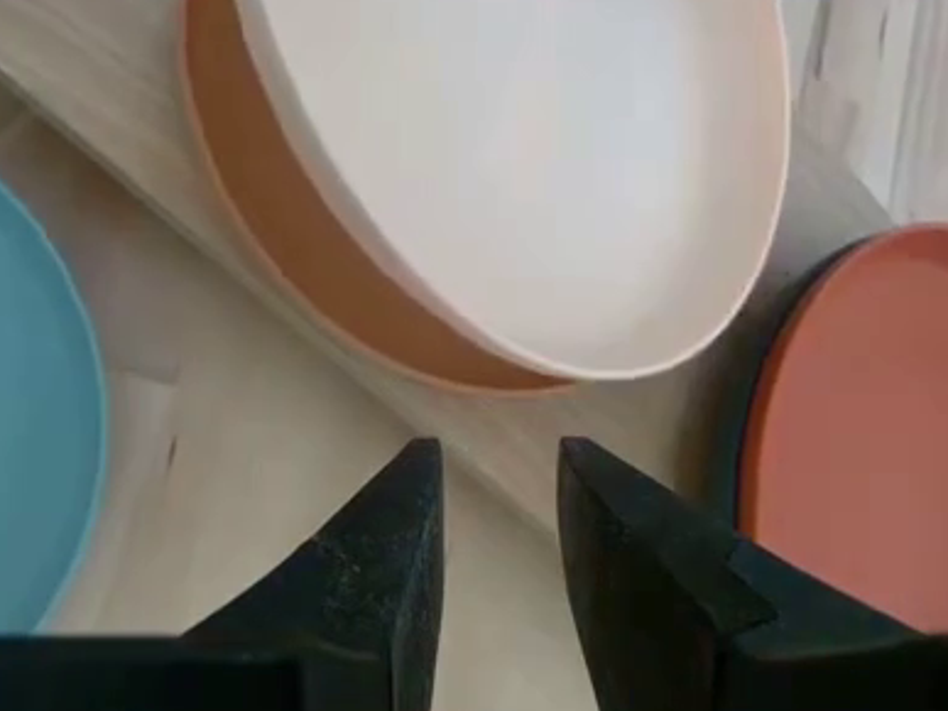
Compared with the jaws, the orange plate at 932,489 is off to the right.
Counting only the direction the gripper points, the orange plate at 932,489 is ahead of the jaw tips by 16.1 cm.
